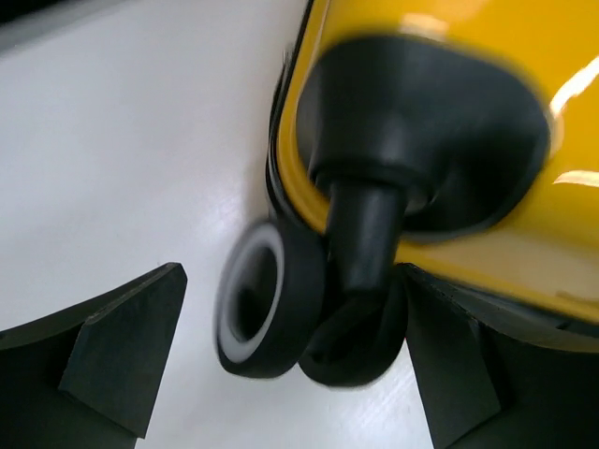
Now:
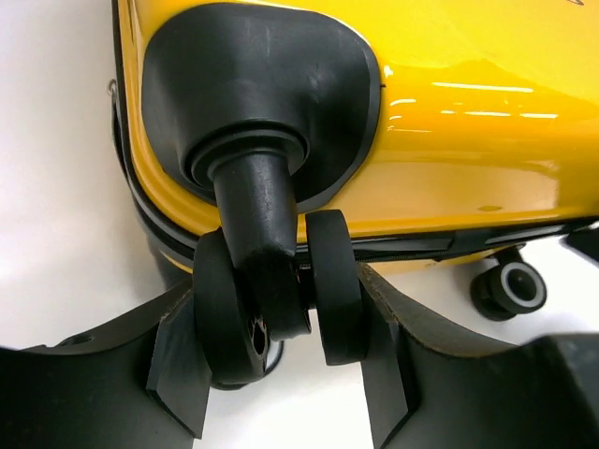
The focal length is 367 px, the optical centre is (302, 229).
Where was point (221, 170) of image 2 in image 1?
moved
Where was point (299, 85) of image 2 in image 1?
moved
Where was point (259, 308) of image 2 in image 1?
moved
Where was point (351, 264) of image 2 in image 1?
moved
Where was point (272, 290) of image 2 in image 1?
moved
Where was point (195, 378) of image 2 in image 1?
on the gripper
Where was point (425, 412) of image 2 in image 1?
on the gripper
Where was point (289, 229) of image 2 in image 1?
moved
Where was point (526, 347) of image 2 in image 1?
on the gripper
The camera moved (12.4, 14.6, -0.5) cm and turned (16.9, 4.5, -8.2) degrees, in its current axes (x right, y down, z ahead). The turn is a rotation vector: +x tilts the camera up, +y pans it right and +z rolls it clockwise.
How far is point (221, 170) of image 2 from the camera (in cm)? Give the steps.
In image 1: it moved, so can't triangulate
Depth by eye ~ 9.8 cm
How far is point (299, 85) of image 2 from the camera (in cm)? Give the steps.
In image 1: it moved, so can't triangulate
Depth by eye ~ 9.9 cm
